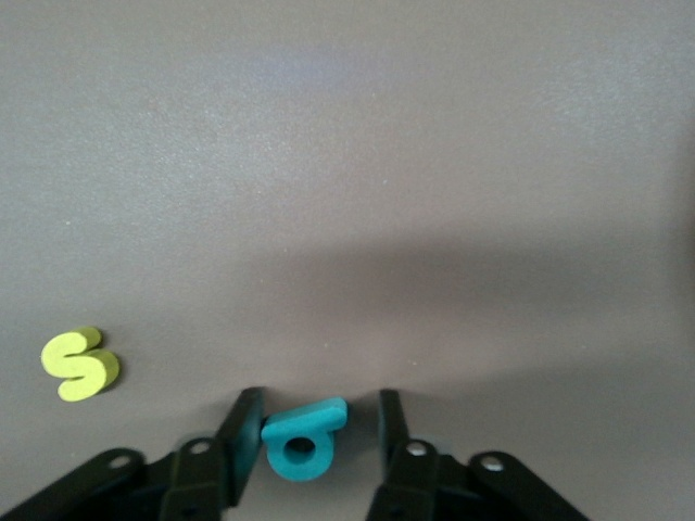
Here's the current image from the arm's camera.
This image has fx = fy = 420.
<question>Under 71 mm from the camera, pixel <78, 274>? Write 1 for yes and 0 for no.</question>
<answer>0</answer>
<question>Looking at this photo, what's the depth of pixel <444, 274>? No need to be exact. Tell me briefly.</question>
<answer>Looks like 151 mm.</answer>
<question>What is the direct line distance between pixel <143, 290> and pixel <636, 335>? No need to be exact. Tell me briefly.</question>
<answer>Estimated: 181 mm.</answer>
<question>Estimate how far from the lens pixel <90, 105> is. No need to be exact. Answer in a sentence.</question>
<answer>I'd say 147 mm.</answer>
